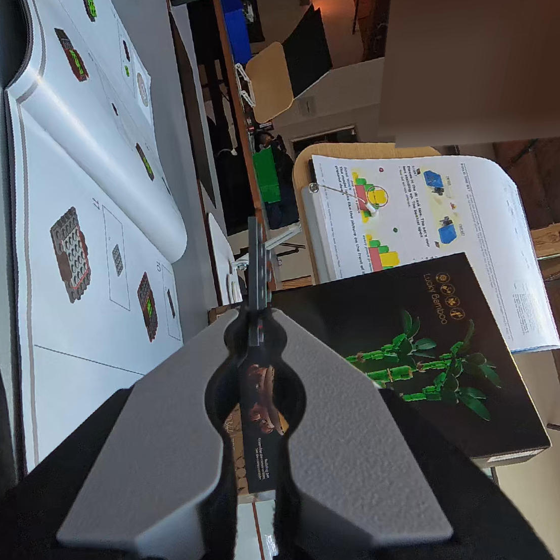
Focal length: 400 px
The distance from the surface at (156, 121) to the surface at (90, 553) is three hundred ninety-six millimetres.
From the camera, the surface at (176, 69) is more distant than the surface at (77, 451) by four hundred eighty-five millimetres.
The straight-line distance between the surface at (554, 212) and the surface at (176, 69) is four thousand five hundred sixty-two millimetres.
The depth at the surface at (149, 118) is three hundred seventy-three millimetres.
